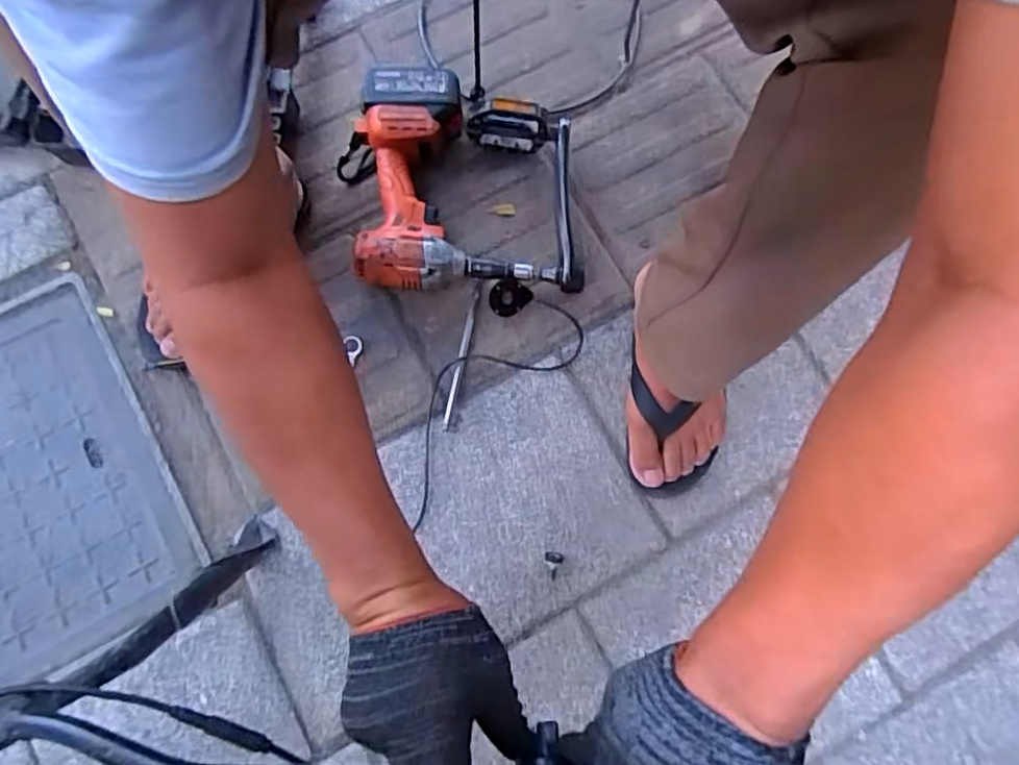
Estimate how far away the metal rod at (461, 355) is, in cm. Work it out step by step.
Edge pixels: (478, 284), (445, 430)
True size parallel to the image plane: about 17.1 cm
Size in pixels = sqrt((478 - 445)^2 + (430 - 284)^2) = 150 px
Focal length: about 660 px
Depth = focal length * true size / size in pixels = 660 * 17.1 / 150 = 75.2 cm
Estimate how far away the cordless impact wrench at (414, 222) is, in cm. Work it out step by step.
Edge pixels: (348, 151), (570, 151)
True size parallel to the image plane: about 25.6 cm
Size in pixels = 570 - 348 = 222 px
Depth = focal length * true size / size in pixels = 660 * 25.6 / 222 = 76.1 cm
